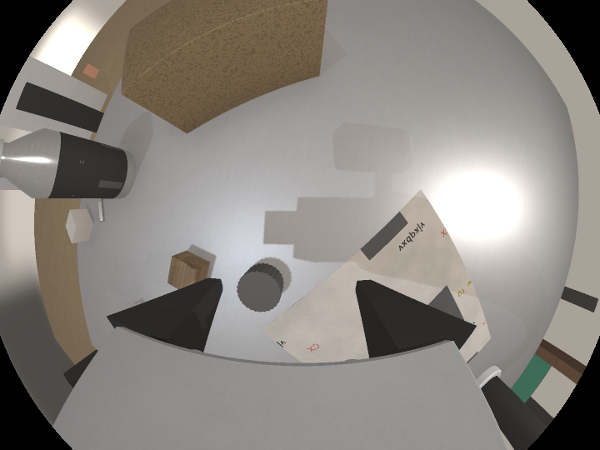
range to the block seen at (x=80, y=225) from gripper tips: 30.3 centimeters
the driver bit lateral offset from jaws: 26.0 centimeters to the left
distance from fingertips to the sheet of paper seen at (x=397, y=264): 12.9 centimeters
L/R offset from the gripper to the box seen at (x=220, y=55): 4.8 centimeters to the left
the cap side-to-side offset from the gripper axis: 2.6 centimeters to the left
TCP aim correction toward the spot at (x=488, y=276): 25.3 centimeters to the right, 6.6 centimeters down
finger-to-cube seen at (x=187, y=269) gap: 10.8 centimeters
